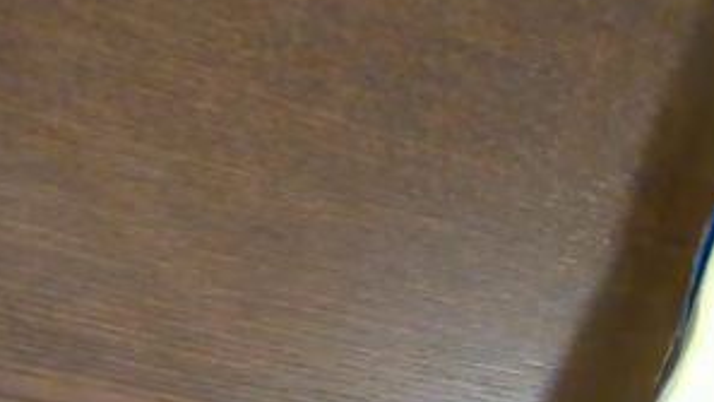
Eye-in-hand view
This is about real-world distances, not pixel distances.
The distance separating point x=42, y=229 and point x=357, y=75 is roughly 89 millimetres.
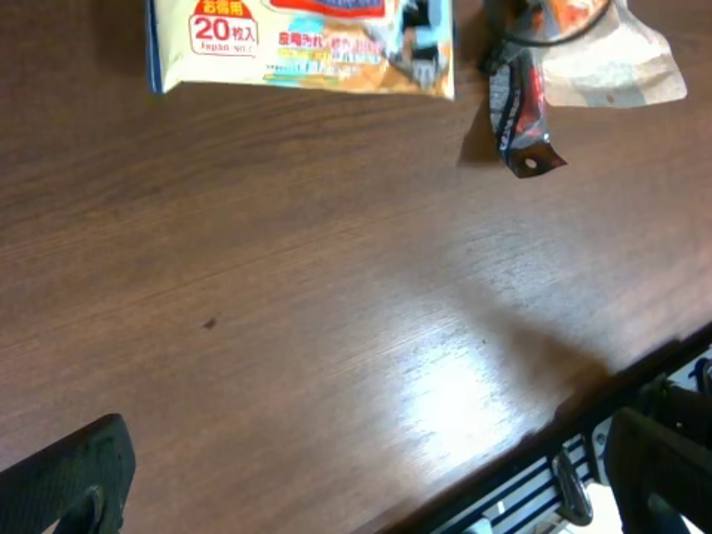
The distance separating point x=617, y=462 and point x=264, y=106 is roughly 303 millimetres.
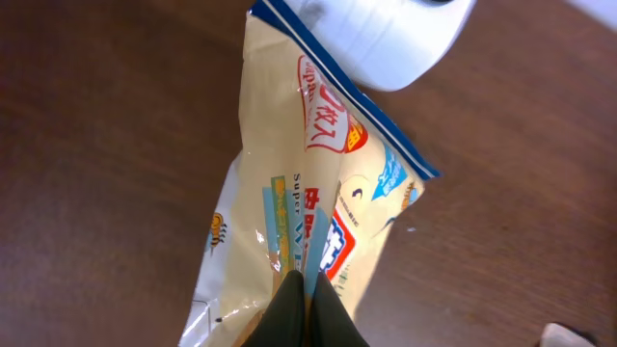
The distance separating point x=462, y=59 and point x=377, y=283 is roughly 166 millimetres.
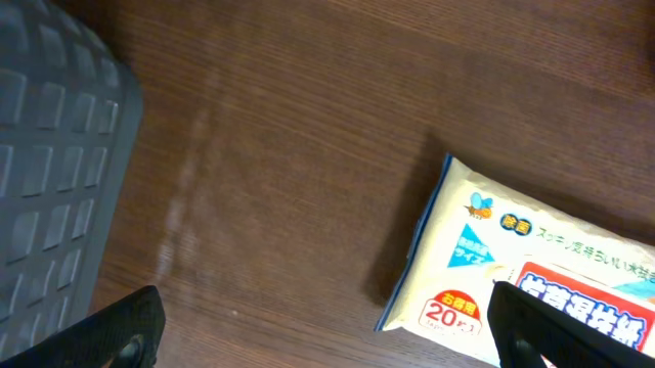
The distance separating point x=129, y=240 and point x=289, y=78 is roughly 188 millimetres.
